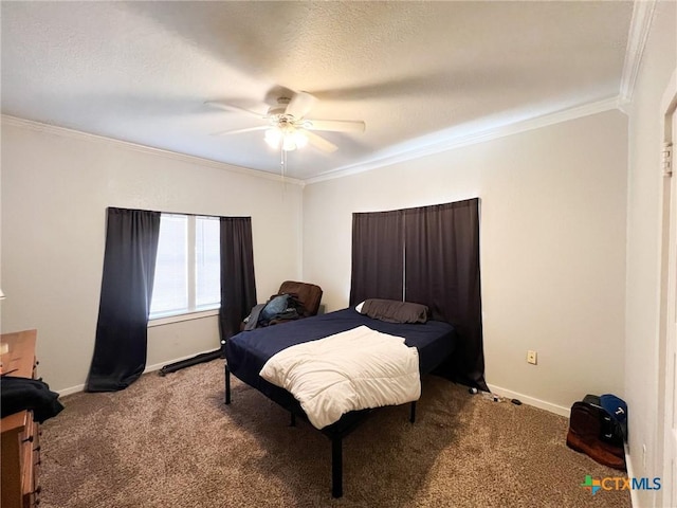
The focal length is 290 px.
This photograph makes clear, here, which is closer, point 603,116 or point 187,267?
point 603,116

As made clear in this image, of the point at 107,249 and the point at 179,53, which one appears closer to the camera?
the point at 179,53

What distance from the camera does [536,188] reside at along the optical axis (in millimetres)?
2494

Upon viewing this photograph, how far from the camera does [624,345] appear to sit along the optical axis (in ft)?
7.00

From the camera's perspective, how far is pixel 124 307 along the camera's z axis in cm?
301

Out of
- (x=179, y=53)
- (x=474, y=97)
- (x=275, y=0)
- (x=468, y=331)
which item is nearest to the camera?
(x=275, y=0)

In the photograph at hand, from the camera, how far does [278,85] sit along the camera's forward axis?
6.47 feet

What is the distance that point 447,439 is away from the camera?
2090mm

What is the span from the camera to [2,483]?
96 cm

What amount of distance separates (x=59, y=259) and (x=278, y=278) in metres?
2.47

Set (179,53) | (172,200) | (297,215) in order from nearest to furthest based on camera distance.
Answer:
(179,53), (172,200), (297,215)

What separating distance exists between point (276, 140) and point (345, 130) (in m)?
0.53

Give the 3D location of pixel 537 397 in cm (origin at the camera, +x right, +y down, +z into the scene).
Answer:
(175, 126, 253)

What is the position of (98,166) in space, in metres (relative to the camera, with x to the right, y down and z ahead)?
(-2.40, -0.87, 2.87)

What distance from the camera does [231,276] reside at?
3.87 meters

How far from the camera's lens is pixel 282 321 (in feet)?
11.2

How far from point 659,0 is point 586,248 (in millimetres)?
1589

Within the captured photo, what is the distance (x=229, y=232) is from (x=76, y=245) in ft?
5.01

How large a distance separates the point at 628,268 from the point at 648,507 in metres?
1.44

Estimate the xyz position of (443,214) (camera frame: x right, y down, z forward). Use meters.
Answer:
(1.11, -0.42, 3.04)

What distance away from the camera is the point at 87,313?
2.83m

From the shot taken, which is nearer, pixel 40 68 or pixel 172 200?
pixel 40 68

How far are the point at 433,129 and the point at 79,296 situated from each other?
3.77 meters
